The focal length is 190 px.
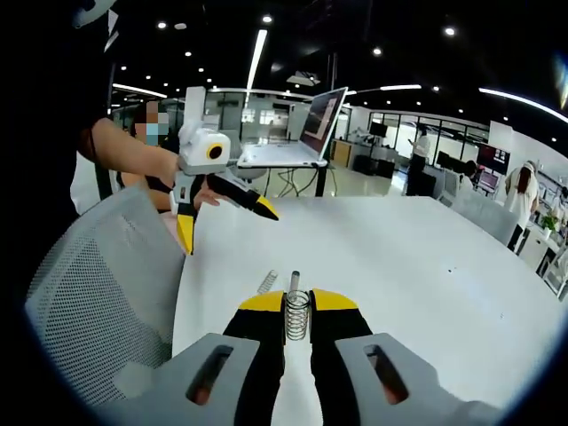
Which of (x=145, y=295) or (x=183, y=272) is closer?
(x=145, y=295)

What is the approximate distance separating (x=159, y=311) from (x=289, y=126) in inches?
210.70

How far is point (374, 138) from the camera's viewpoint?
4.618 meters

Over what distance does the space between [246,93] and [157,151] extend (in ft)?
18.337

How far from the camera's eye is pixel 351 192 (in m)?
3.195

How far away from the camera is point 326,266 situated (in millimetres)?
358

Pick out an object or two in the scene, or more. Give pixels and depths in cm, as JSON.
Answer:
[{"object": "held spring", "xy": [297, 314], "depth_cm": 10.5}]

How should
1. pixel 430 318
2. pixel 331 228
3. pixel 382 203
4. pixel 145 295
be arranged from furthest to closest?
pixel 382 203
pixel 331 228
pixel 430 318
pixel 145 295

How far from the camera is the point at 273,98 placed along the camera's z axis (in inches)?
189.67

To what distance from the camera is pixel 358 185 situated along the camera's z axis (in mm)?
3628

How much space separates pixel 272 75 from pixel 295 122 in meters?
1.576

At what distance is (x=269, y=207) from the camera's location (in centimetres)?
30.4

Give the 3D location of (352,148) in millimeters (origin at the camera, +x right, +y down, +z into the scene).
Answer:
(1599, -1582, 4575)

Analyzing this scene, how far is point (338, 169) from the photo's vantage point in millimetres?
4644

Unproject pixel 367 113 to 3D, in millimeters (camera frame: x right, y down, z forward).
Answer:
(2311, -2911, 4851)

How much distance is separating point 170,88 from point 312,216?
19.989ft

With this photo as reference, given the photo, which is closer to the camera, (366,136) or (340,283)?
(340,283)

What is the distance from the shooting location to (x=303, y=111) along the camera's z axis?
15.832 ft
